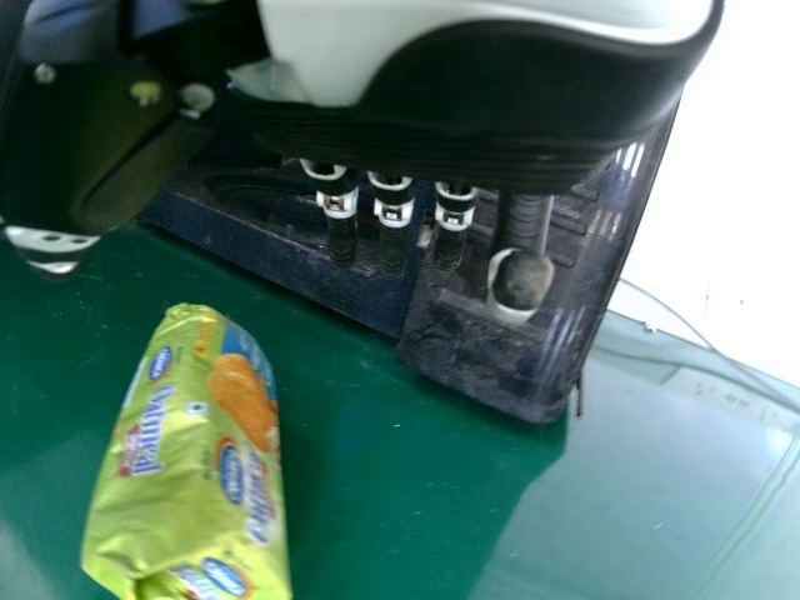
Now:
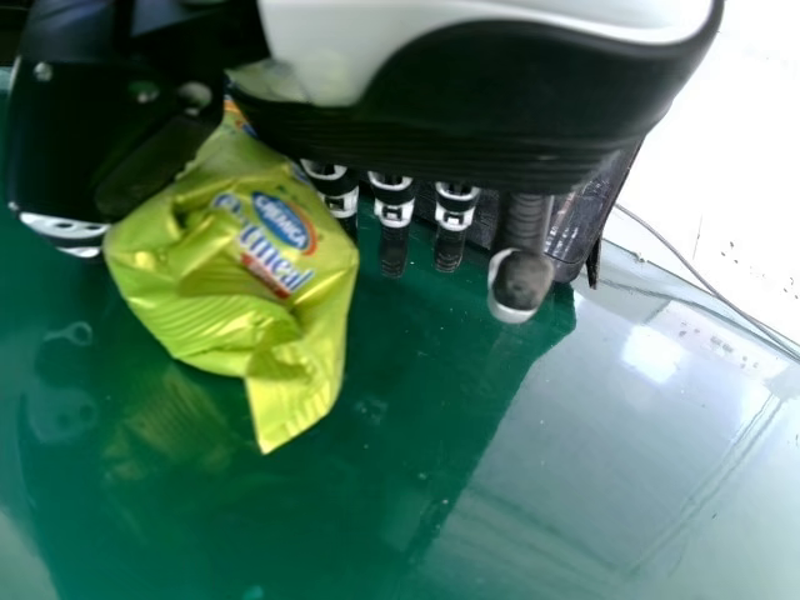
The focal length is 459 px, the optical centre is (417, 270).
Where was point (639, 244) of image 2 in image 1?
[646, 314]
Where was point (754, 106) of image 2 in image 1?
[752, 162]
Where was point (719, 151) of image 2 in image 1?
[720, 212]
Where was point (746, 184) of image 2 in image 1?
[751, 241]
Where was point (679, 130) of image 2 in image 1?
[678, 196]
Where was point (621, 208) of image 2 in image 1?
[627, 280]
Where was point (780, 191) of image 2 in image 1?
[785, 244]
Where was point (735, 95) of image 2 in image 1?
[732, 154]
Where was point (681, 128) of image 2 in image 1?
[681, 193]
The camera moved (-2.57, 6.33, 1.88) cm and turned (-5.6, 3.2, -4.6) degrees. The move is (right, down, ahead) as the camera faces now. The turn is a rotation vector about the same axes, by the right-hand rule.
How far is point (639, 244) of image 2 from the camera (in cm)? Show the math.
Match in image 1: (646, 314)
Lens distortion: too large to triangulate
Depth ≈ 59.1 cm
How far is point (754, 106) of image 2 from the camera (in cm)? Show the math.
Match in image 1: (752, 162)
Lens distortion: too large to triangulate
Depth ≈ 48.4 cm
